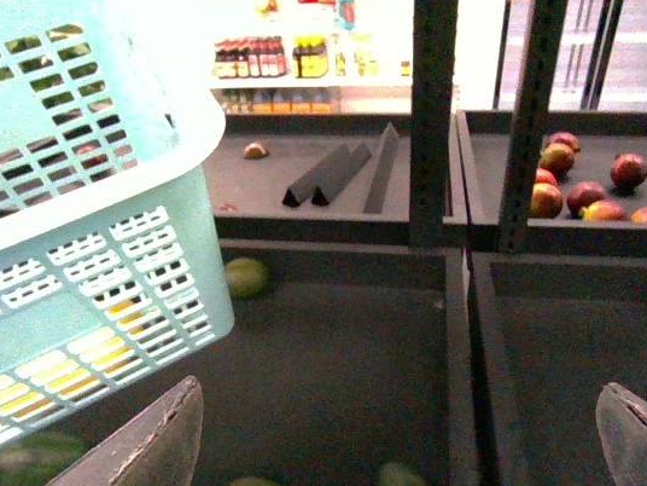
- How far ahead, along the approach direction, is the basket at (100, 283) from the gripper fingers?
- Roughly 16.6 cm
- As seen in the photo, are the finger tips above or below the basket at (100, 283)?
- Below
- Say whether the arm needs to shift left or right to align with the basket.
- Left
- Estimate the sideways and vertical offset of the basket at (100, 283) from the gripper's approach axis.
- Left: 15.9 cm, then down: 6.6 cm
